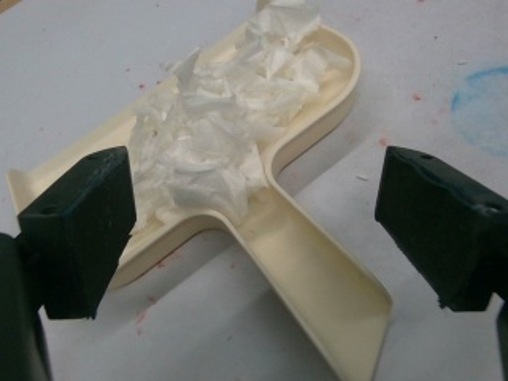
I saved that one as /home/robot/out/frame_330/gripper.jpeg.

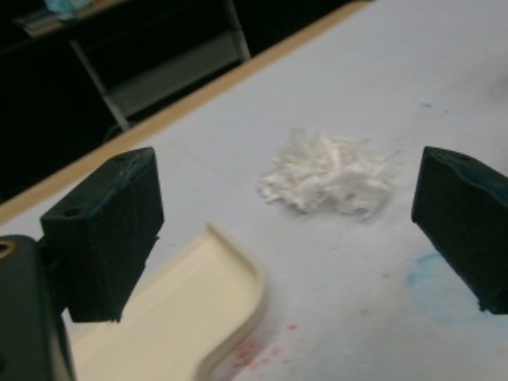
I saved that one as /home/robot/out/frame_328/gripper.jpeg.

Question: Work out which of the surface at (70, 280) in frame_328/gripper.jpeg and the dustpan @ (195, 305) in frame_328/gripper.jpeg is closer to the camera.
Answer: surface at (70, 280) in frame_328/gripper.jpeg

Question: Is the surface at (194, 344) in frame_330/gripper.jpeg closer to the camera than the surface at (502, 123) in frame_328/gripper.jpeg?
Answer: Yes

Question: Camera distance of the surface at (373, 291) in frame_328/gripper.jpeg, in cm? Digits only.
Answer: 21.4

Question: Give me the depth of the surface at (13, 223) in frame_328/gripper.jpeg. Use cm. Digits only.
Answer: 39.9

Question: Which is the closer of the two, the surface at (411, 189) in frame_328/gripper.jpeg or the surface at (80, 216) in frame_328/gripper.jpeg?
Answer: surface at (80, 216) in frame_328/gripper.jpeg

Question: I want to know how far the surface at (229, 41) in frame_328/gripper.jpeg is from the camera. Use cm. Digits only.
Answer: 183.8

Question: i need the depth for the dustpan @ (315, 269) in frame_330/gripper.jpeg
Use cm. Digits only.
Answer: 13.1

